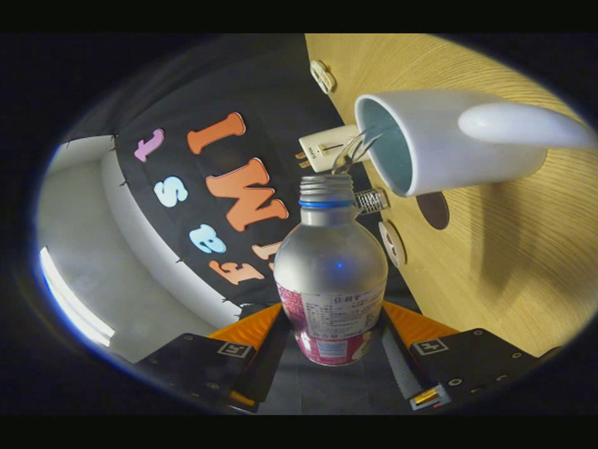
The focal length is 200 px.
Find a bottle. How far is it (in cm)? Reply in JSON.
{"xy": [329, 262], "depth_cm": 9.4}
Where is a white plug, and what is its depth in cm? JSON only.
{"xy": [324, 144], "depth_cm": 46.5}
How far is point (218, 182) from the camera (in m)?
0.863
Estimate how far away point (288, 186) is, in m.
0.922
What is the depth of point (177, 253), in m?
1.122
